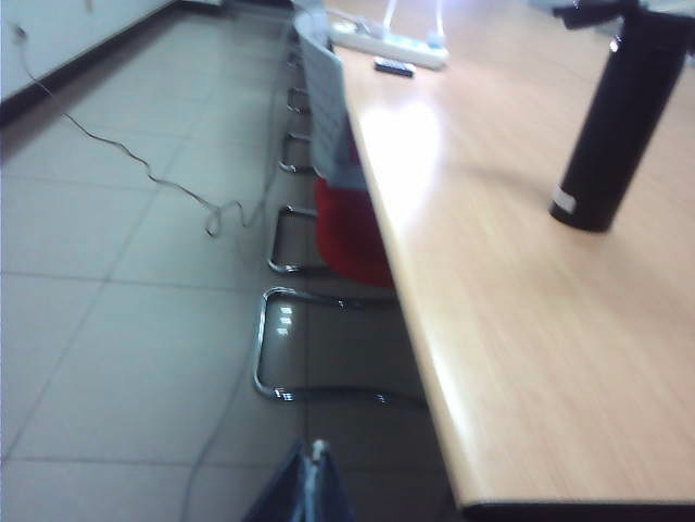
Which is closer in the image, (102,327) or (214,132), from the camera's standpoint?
(102,327)

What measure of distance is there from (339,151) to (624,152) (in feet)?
1.49

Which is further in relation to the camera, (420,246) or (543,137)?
(543,137)

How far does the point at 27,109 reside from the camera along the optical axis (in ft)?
8.16

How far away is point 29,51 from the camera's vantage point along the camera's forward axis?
2.46 meters

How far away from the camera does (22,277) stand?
147.7cm

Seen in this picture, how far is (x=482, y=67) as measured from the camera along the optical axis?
124.2 cm

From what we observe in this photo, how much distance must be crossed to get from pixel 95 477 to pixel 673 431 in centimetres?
107.5

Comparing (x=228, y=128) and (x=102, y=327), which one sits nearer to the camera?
(x=102, y=327)

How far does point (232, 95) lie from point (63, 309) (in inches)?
84.30

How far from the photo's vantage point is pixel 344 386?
1.30m

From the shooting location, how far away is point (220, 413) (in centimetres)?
117.9

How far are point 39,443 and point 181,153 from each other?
5.186 ft

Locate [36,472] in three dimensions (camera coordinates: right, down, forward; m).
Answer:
(-0.652, 0.428, 1.004)

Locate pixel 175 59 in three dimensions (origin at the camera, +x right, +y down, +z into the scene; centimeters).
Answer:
(-133.0, -150.7, 365.2)

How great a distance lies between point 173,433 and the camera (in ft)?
3.68

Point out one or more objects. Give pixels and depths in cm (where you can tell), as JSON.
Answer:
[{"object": "red chair", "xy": [351, 223], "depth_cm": 104.4}, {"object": "cable", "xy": [163, 179]}, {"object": "thermos cup", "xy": [620, 120], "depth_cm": 45.8}]

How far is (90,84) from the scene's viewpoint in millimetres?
2953
